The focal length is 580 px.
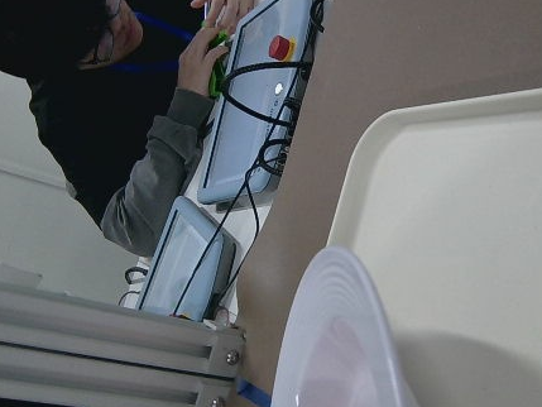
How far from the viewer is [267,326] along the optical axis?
411 millimetres

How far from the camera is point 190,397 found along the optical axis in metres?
0.45

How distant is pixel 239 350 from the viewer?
44.4 centimetres

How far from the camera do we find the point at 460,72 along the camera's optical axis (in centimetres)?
35.1

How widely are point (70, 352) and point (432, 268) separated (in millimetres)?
254

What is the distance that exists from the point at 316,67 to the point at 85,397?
1.034ft

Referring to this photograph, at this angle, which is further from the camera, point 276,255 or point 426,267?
point 276,255

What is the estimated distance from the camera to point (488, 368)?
0.25 metres

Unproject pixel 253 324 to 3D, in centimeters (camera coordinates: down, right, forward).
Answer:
(8.7, -1.2, 43.1)

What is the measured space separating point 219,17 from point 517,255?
2.515 feet

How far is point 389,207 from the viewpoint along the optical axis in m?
0.35

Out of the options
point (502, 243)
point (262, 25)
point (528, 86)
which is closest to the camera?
point (502, 243)

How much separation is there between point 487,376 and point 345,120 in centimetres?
23.2

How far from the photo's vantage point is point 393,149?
1.209ft

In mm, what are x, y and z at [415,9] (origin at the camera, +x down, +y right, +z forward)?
(-145, 107, 423)

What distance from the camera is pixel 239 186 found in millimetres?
711

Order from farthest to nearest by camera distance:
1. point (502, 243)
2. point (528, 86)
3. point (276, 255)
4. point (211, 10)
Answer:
1. point (211, 10)
2. point (276, 255)
3. point (528, 86)
4. point (502, 243)

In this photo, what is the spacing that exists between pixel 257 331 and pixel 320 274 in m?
0.16

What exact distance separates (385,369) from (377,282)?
16.4 centimetres

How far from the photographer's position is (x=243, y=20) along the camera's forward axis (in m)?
0.89

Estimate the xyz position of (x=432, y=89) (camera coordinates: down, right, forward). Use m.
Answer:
(-0.074, 0.104, 0.366)

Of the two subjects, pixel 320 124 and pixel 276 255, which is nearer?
pixel 276 255
